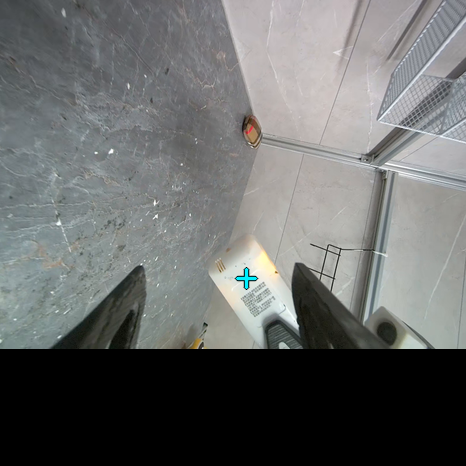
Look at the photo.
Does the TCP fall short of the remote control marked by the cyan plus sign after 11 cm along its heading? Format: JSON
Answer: {"answer": false}
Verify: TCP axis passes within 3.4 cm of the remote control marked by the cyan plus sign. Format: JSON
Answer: {"answer": false}
